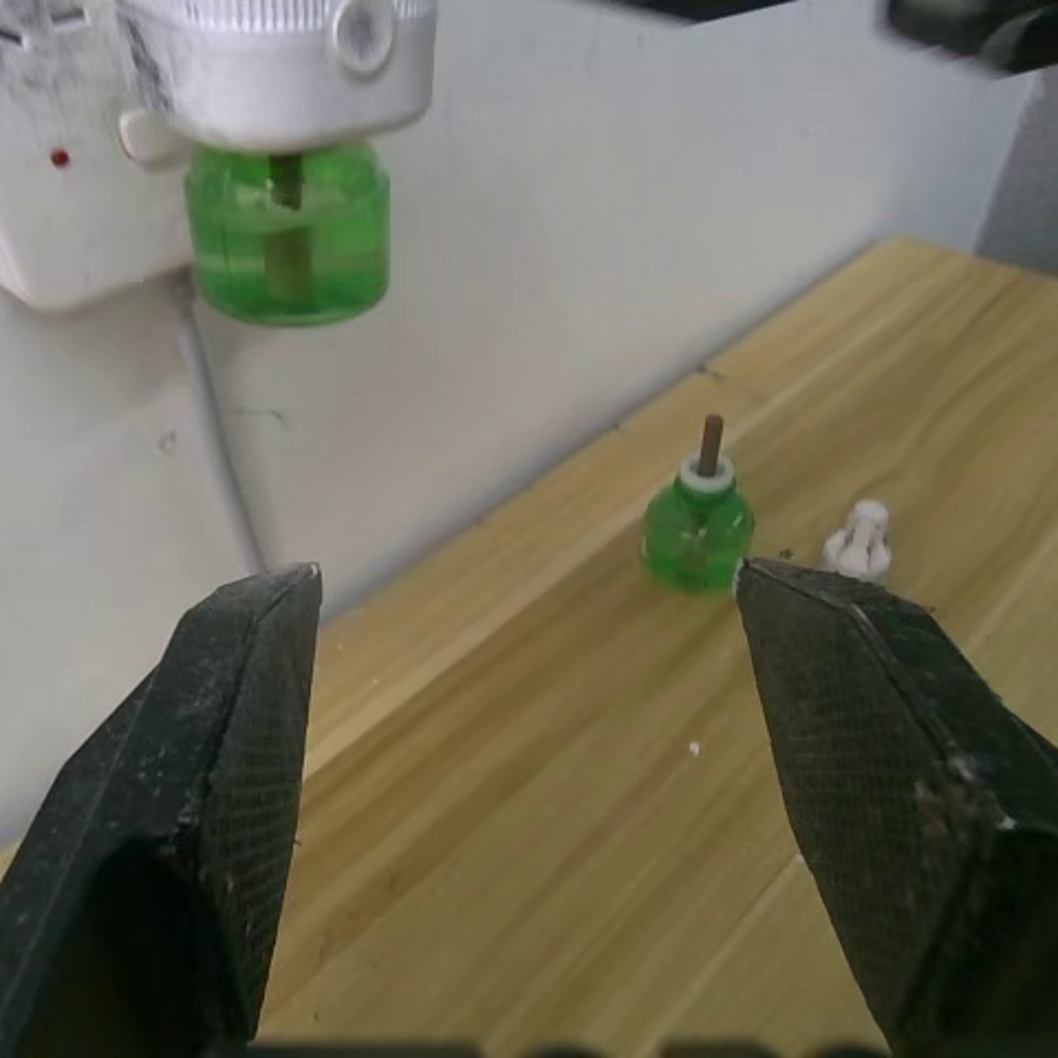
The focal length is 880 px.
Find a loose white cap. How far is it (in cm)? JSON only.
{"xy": [856, 536], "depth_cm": 34.8}
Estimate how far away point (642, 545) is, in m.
0.385
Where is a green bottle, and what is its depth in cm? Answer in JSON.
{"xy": [287, 228], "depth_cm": 18.0}
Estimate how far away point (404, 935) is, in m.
0.274
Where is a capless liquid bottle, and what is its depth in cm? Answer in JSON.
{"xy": [702, 532], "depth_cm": 36.0}
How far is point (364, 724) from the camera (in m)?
0.335
